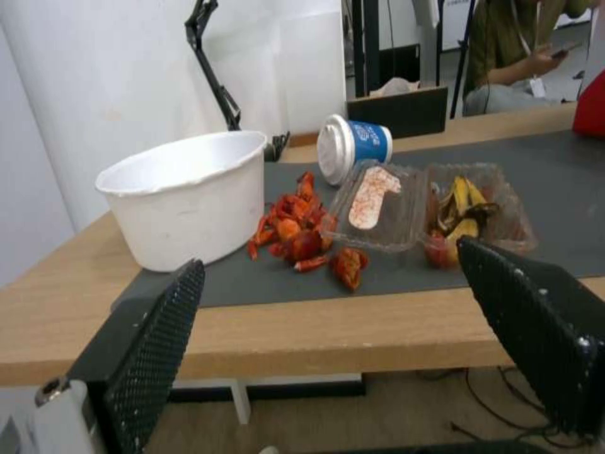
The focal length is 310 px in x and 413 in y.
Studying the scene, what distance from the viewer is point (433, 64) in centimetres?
214.5

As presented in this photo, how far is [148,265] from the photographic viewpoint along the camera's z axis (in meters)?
0.380

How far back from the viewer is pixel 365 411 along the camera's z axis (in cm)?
117.1

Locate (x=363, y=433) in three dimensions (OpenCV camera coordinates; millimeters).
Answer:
(220, 545, 1109)

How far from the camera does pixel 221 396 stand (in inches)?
49.01

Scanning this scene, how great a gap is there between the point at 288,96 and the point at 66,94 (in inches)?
25.16

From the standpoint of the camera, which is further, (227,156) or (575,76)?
(575,76)

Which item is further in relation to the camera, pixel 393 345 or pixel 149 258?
pixel 149 258

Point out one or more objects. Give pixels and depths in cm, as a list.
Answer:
- cup (352, 145): 48.8 cm

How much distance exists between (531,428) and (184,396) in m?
1.293

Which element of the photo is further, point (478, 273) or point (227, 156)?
point (227, 156)

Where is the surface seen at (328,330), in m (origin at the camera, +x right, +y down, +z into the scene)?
(0.023, 0.064, 0.265)

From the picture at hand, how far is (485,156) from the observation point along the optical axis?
1.788 ft

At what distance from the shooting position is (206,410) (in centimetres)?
122.9

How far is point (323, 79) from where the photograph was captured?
0.759m

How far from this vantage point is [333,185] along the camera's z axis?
0.527 meters

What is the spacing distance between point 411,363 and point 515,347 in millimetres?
164

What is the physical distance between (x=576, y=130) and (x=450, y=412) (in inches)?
33.95
